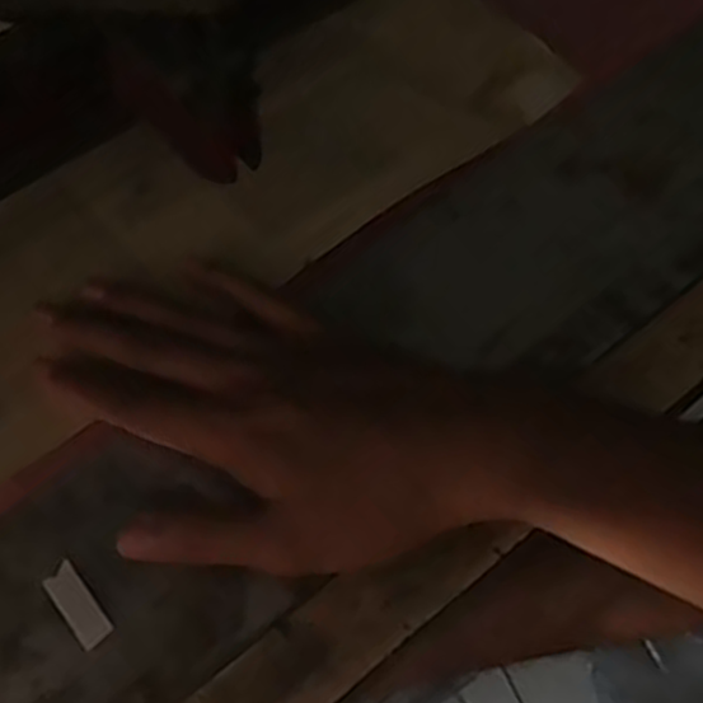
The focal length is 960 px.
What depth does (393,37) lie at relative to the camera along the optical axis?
1.687ft

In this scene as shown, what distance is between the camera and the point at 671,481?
0.345 meters

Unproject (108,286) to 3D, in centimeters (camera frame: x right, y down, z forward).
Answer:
(-10.4, -2.8, 40.6)

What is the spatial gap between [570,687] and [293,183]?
92.6cm

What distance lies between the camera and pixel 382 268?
0.423 metres

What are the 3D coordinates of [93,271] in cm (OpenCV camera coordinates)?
(-11.2, -3.5, 41.2)

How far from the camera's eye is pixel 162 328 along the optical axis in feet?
1.278

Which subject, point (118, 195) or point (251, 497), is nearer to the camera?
point (251, 497)

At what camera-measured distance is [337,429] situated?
13.32 inches

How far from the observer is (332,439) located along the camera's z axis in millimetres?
338

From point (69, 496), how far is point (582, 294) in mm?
234

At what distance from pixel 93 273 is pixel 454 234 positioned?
0.164 metres

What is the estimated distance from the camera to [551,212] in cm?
45.7

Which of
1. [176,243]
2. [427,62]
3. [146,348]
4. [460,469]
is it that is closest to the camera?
[460,469]

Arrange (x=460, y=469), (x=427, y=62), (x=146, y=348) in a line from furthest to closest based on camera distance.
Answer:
(x=427, y=62) → (x=146, y=348) → (x=460, y=469)

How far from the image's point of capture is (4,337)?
0.393 meters

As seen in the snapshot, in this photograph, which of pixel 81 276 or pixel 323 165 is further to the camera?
pixel 323 165

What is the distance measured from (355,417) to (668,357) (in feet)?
0.520

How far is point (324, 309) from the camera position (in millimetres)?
401

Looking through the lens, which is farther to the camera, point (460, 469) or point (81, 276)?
point (81, 276)

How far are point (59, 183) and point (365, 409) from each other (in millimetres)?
216

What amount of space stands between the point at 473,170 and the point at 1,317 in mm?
230

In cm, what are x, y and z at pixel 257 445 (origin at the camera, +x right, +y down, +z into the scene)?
(-3.4, 3.4, 34.7)
